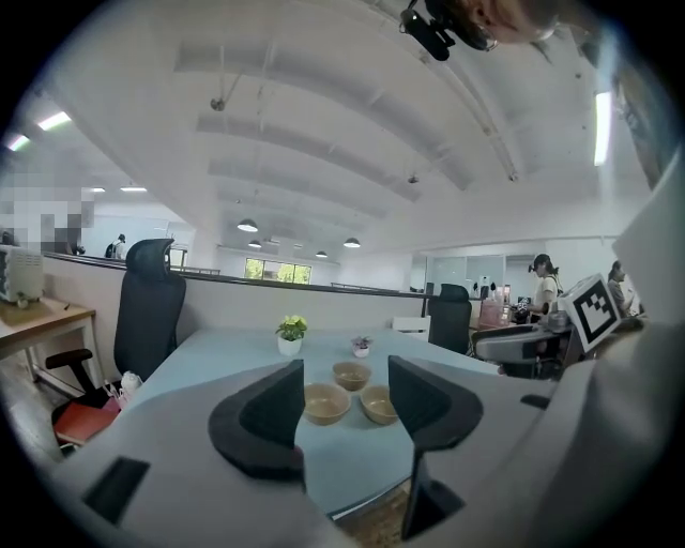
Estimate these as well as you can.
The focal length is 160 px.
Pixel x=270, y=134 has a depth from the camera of 7.9 ft.
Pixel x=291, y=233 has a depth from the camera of 18.0 ft.
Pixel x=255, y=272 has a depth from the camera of 16.2 ft.
